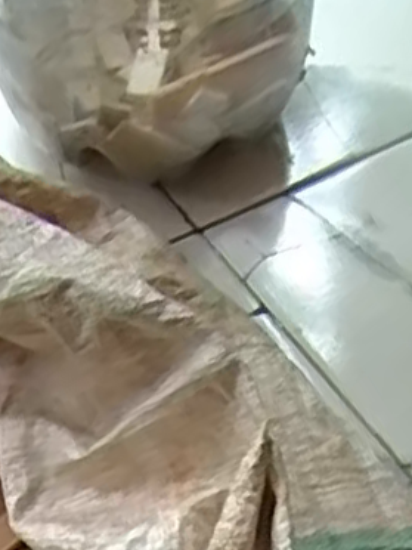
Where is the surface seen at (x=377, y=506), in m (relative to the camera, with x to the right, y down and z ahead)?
(0.094, 0.127, 0.535)

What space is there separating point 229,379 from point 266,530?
0.226ft

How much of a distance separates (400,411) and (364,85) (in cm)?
30.5

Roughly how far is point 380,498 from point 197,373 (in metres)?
0.159

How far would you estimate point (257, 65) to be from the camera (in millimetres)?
684

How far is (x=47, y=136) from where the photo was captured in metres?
0.709

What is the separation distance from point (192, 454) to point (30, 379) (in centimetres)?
11.1

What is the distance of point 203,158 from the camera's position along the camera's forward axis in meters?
0.716

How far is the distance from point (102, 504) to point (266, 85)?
34.8 centimetres

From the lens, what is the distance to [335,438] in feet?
1.851

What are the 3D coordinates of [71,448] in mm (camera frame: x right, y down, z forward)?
(-64, 83, 459)

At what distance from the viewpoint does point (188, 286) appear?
23.78 inches

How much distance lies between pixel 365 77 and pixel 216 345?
426mm

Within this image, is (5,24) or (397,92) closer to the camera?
(5,24)

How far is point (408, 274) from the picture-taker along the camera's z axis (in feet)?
2.230

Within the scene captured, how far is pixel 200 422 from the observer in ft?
1.464

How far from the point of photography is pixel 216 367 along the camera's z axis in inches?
17.31

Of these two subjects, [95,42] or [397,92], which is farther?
[397,92]

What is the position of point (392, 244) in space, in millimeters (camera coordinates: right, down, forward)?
(132, -21, 693)

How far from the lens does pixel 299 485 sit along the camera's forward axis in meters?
0.542
